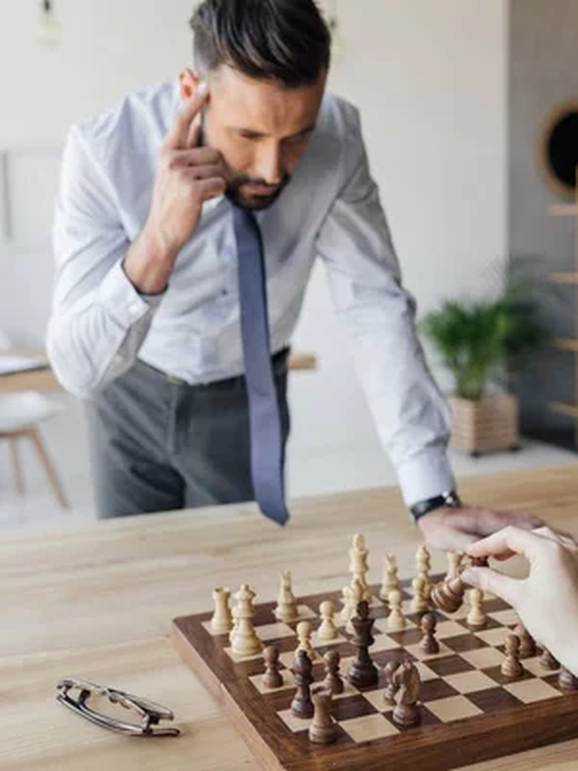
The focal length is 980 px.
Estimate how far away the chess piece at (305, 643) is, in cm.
94.7
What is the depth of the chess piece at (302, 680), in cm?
84.1
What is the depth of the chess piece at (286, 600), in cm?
106.6
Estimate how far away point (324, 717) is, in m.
0.794
